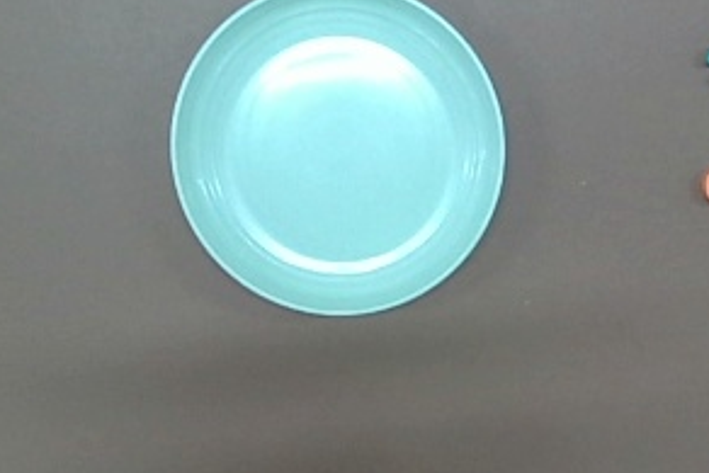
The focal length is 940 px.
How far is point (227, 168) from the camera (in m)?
0.570
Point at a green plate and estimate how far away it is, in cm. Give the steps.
Location: (336, 146)
Edges: (171, 149), (506, 149)
Apparent size = 506 - 171 = 335 px
Real size ≈ 19.9 cm
Depth = focal length * real size / apparent size = 940 * 19.9 / 335 = 55.8 cm
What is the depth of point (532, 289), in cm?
60.9
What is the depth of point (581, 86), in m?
0.588
